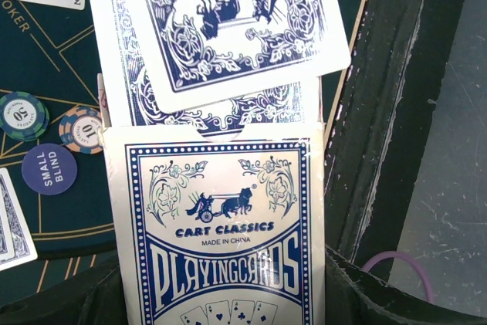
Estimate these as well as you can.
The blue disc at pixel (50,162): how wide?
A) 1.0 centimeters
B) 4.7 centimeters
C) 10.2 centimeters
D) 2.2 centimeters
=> B) 4.7 centimeters
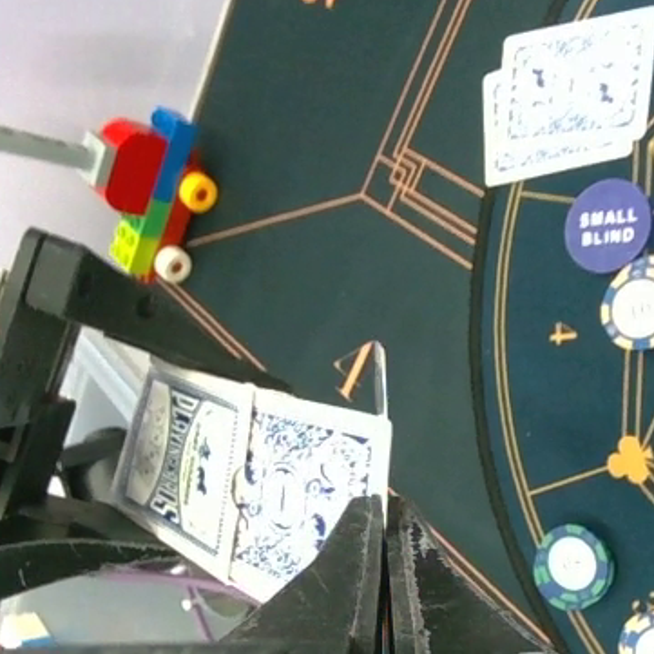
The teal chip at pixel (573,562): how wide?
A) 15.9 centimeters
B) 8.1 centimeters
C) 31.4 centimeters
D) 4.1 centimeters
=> D) 4.1 centimeters
